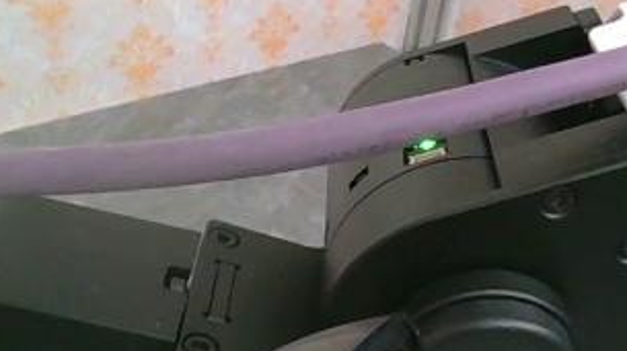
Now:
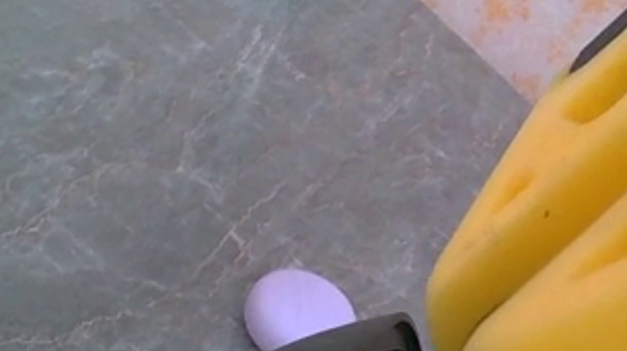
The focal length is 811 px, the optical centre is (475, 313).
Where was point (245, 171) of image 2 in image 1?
hidden
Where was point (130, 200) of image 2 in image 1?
hidden
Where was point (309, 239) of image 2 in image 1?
hidden
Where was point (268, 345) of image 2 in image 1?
out of view
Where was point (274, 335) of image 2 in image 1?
out of view
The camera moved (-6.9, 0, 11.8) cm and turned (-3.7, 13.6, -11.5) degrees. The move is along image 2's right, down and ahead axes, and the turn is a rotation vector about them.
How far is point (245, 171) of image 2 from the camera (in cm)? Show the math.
Same point in image 1: hidden, so can't triangulate
Estimated depth: about 41.6 cm
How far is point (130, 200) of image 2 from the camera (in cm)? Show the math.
Same point in image 1: hidden, so can't triangulate
Estimated depth: about 36.0 cm
